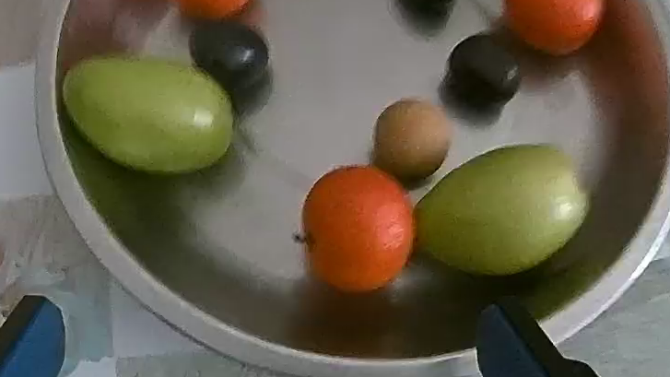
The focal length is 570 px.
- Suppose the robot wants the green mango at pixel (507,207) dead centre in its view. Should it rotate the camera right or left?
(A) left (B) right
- (B)
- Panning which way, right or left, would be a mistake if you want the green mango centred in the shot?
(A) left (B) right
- (A)
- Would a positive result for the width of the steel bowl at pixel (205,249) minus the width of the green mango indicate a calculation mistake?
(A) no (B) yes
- (A)
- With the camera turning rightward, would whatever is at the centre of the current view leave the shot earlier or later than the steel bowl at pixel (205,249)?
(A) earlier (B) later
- (B)
